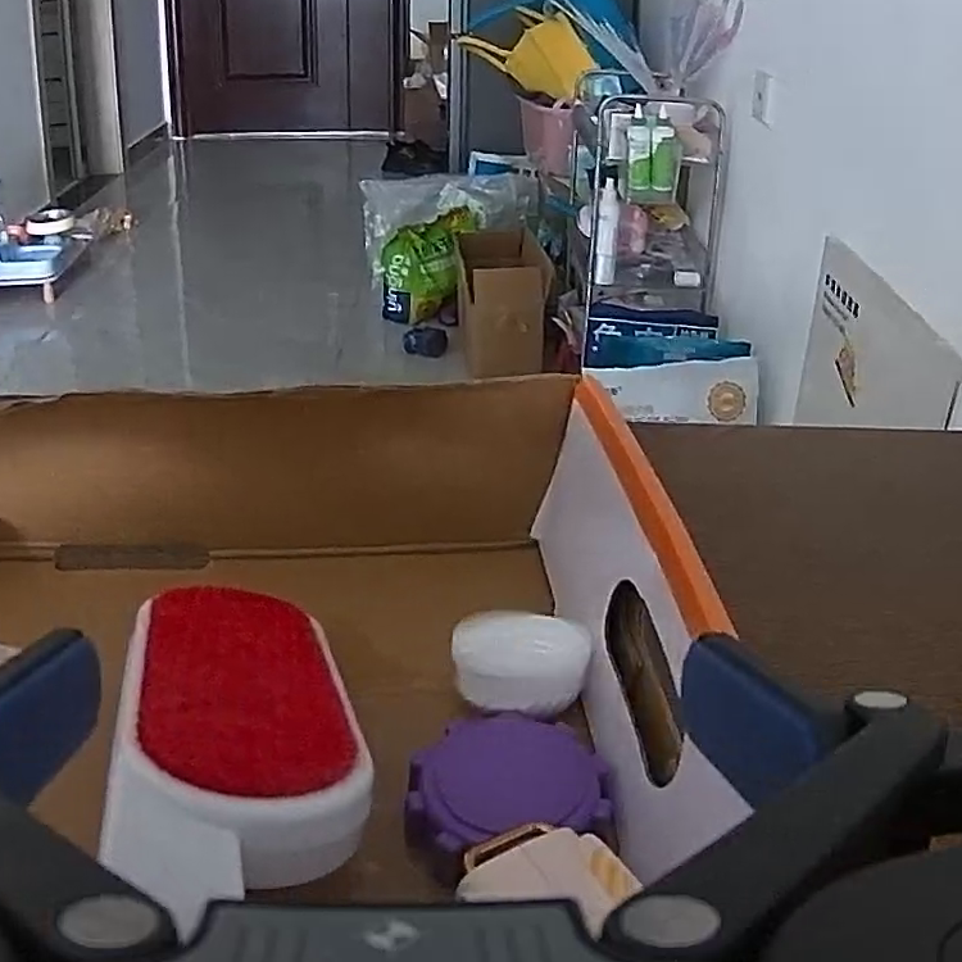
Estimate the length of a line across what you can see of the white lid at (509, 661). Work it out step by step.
Actual size ≈ 4.1 cm
Edge pixels: (452, 656), (588, 670)
Apparent size = √((588 - 452)² + (670 - 656)²) = 137 px
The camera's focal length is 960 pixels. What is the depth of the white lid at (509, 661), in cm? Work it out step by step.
Depth = focal length × actual size / apparent size = 960 × 4.1 / 137 = 28.7 cm
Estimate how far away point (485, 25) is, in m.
2.56
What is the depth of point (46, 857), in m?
0.06
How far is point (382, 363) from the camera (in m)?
2.31
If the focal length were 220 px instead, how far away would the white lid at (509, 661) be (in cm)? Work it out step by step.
Depth = focal length × actual size / apparent size = 220 × 4.1 / 137 = 6.6 cm
